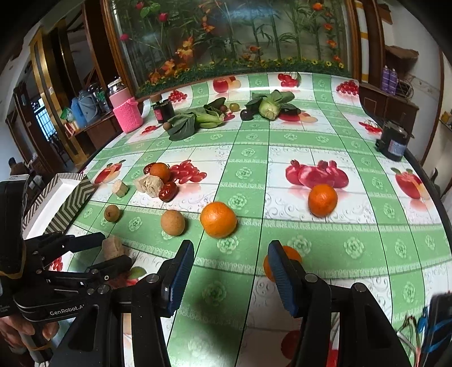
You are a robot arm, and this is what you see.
is the orange @ x=219, y=219 over 3 inches wide
(Y/N)
Answer: N
What depth does the camera see the tan round fruit @ x=171, y=221 at in inches?
Answer: That's 6.6 inches.
